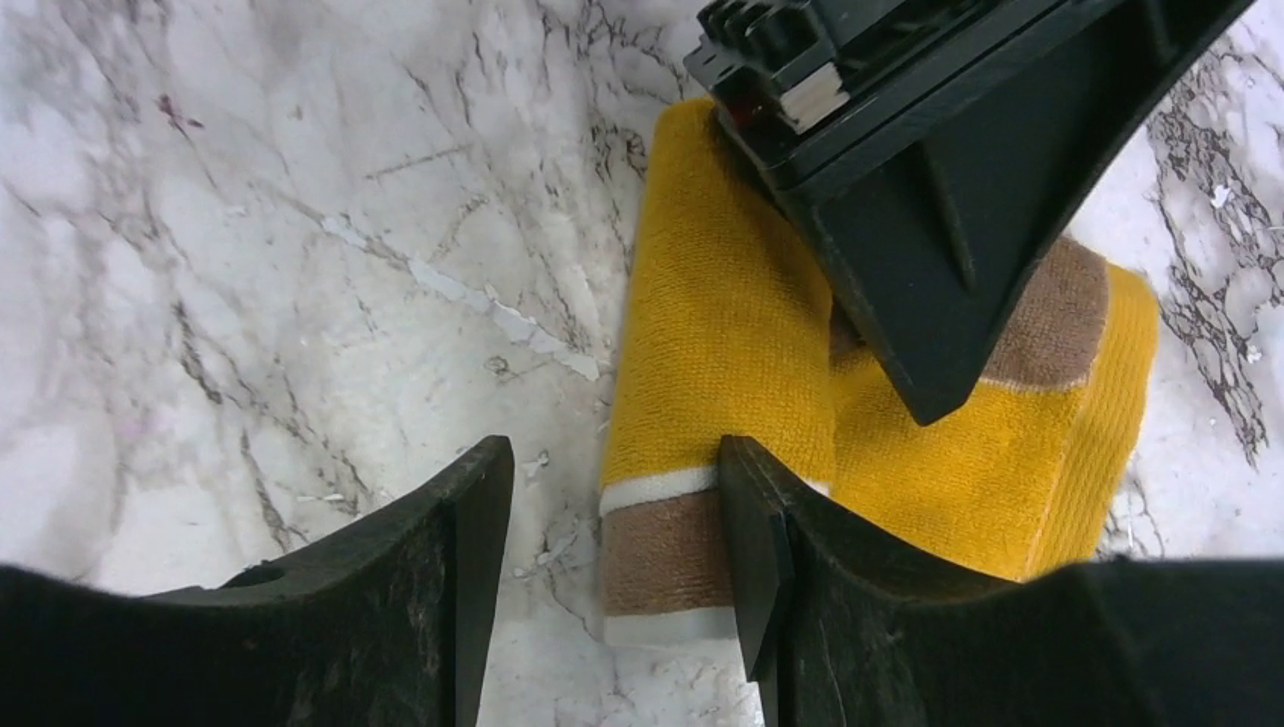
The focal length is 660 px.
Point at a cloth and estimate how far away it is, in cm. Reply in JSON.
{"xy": [987, 485], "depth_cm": 17.9}
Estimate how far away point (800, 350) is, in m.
0.161
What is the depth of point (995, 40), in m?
0.096
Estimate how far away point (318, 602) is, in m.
0.061
